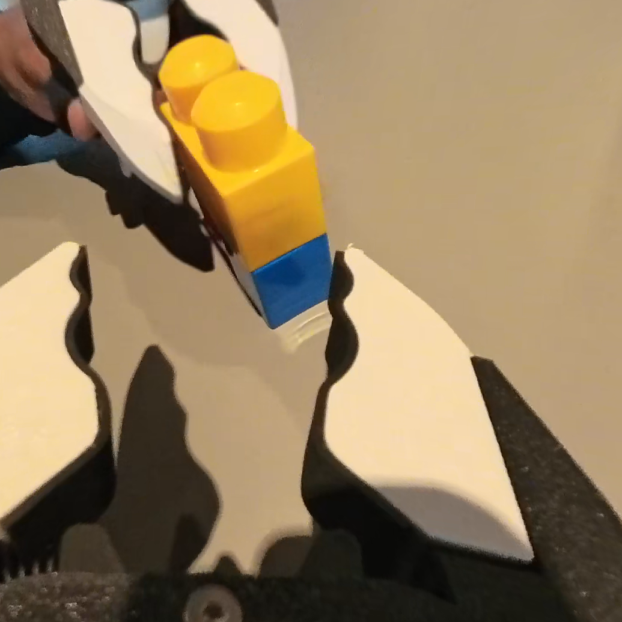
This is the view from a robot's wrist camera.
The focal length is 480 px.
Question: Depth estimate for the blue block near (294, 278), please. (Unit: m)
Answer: 0.181 m

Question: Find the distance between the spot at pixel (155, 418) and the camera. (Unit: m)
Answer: 0.183 m

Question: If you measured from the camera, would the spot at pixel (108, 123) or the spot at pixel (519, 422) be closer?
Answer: the spot at pixel (519, 422)

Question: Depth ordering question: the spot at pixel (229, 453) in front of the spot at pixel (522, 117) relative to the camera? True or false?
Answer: true

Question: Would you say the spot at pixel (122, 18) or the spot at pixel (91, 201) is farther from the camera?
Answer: the spot at pixel (91, 201)

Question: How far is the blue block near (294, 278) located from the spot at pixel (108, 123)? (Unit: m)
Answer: 0.090 m

